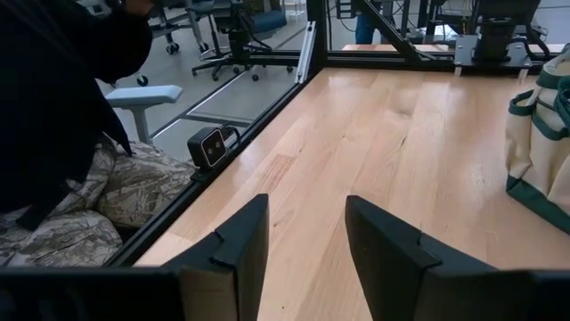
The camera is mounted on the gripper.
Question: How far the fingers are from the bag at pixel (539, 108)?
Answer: about 0.302 m

